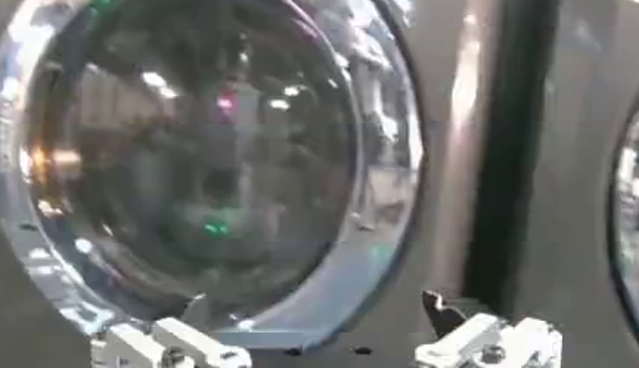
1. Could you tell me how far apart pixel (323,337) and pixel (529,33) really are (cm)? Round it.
My estimate is 39cm.
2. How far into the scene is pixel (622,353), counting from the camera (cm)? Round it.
About 50cm from the camera.
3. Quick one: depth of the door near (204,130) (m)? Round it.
It's roughly 0.60m from the lens.
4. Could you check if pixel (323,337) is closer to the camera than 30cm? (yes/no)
No
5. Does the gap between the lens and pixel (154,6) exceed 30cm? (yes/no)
Yes
